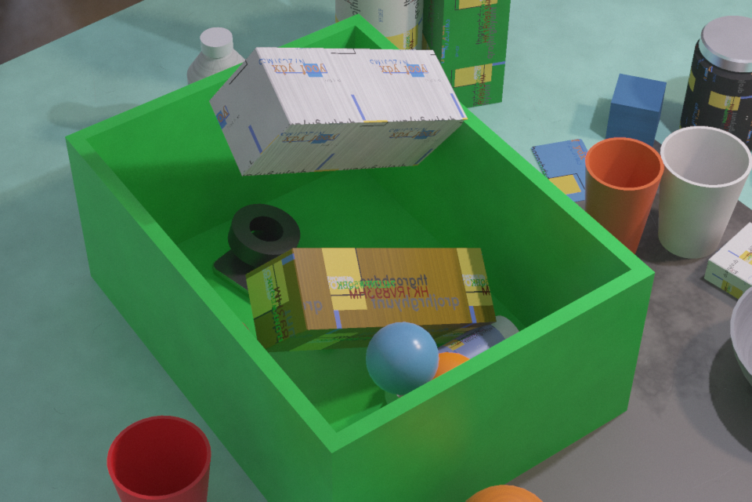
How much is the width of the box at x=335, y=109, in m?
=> 0.10 m
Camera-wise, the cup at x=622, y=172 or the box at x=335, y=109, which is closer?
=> the box
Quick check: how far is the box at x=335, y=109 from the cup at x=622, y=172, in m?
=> 0.33 m
